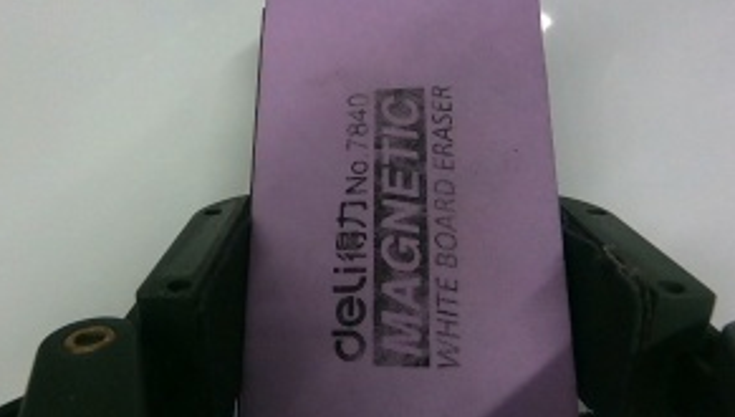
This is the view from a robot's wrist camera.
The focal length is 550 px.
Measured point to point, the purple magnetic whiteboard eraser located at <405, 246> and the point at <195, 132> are 7.2 centimeters apart.
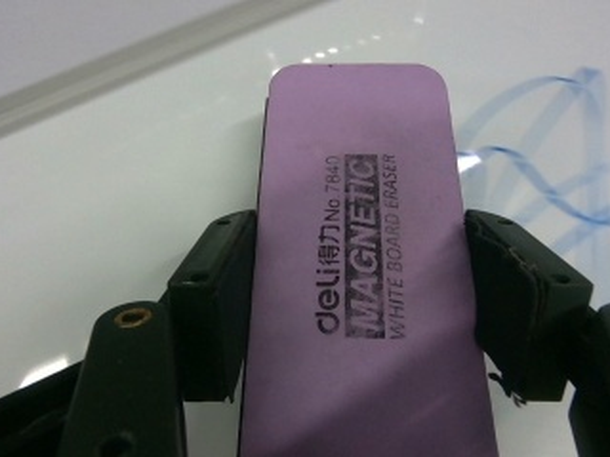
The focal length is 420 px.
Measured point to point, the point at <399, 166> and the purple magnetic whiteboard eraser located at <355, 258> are 2.5 centimeters apart.
